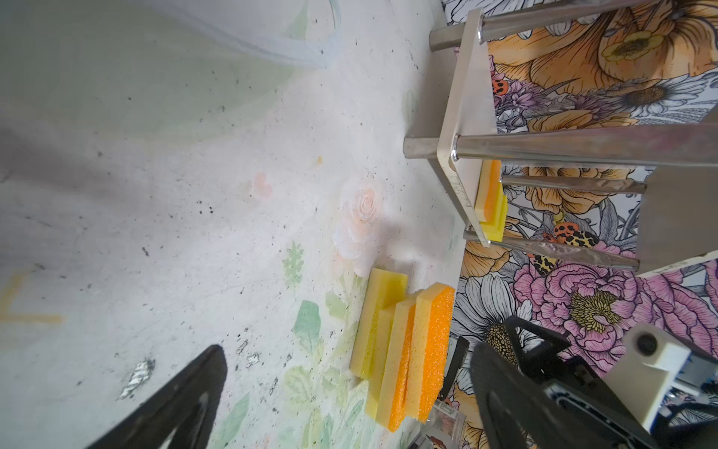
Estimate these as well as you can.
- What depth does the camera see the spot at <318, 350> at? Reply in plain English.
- Around 23.9 centimeters.
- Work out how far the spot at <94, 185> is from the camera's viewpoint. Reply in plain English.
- Maybe 10.5 centimeters.
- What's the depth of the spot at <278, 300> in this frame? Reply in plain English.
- About 19.3 centimeters.
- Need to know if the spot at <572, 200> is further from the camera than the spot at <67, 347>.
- yes
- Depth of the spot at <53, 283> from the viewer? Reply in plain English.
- 9.9 centimeters.
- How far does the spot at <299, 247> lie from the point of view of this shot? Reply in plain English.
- Close to 20.4 centimeters.
